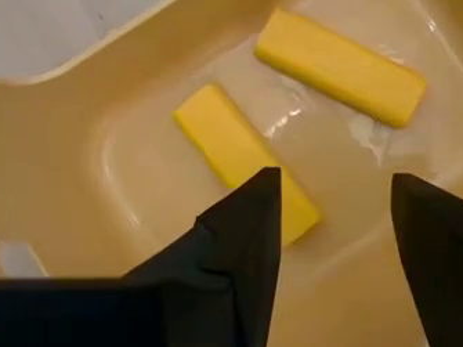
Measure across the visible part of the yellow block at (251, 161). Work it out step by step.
Physical span ≈ 2.4 cm
Opposite edges: (224, 183), (267, 149)
Span in the image = sqrt((267 - 224)^2 + (183 - 149)^2) = 55 px
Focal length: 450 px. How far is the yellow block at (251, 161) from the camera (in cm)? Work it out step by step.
Distance = focal length * physical span / span in the image = 450 * 2.4 / 55 = 19.6 cm
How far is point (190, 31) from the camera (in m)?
0.186
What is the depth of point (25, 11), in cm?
21.8
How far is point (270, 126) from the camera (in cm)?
20.6
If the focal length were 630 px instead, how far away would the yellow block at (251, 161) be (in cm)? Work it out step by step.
Distance = focal length * physical span / span in the image = 630 * 2.4 / 55 = 27.5 cm
